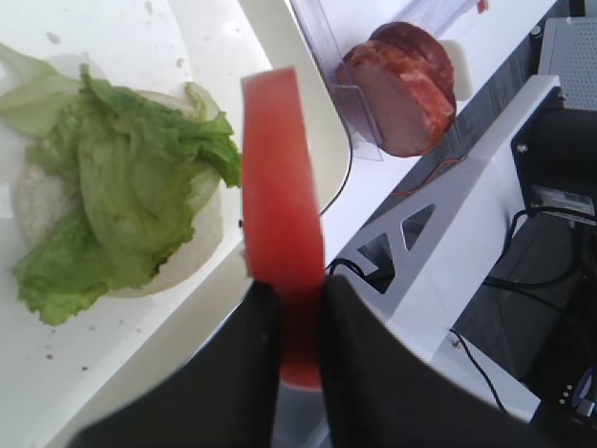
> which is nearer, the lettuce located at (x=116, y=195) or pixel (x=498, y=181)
The lettuce located at (x=116, y=195) is closer to the camera.
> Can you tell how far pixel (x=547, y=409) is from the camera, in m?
Pixel (x=547, y=409) sits about 0.423m away.
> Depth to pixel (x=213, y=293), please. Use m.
That's 0.247m.
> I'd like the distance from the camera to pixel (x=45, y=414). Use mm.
About 214mm.
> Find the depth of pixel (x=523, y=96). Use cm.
It's about 40.9cm away.
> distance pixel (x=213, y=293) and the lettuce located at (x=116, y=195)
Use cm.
That's roughly 9.9cm.
